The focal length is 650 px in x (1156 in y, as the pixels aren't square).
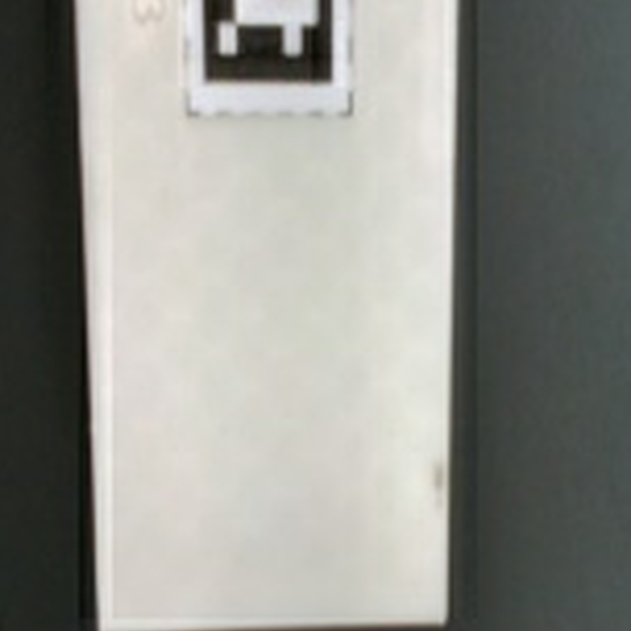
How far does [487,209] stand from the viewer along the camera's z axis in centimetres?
13.7

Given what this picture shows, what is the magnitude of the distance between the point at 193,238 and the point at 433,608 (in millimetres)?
53

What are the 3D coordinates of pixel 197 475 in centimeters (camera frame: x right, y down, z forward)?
(-2.0, 1.5, 10.8)

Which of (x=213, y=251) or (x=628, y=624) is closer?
(x=213, y=251)

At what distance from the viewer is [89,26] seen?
0.102 m

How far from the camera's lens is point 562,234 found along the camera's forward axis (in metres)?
0.138

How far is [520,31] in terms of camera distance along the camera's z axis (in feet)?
0.439

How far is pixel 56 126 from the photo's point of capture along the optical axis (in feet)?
0.431

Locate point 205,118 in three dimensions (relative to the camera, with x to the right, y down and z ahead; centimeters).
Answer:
(-1.7, -1.8, 10.4)

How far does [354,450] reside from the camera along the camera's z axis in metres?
0.110

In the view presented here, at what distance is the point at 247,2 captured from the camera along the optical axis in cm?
10.3

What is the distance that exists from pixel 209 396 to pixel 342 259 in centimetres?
2.5

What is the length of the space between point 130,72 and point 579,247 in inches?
3.62

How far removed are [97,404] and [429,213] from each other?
57 mm

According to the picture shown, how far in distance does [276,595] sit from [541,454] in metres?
0.065

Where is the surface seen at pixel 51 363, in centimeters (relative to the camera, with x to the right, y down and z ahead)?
(-5.4, 0.6, 13.5)

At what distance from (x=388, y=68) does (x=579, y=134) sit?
53 mm

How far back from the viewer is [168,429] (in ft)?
0.354

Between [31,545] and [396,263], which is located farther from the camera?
[31,545]

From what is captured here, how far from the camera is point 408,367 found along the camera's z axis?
0.109 m

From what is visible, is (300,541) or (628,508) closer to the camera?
(300,541)
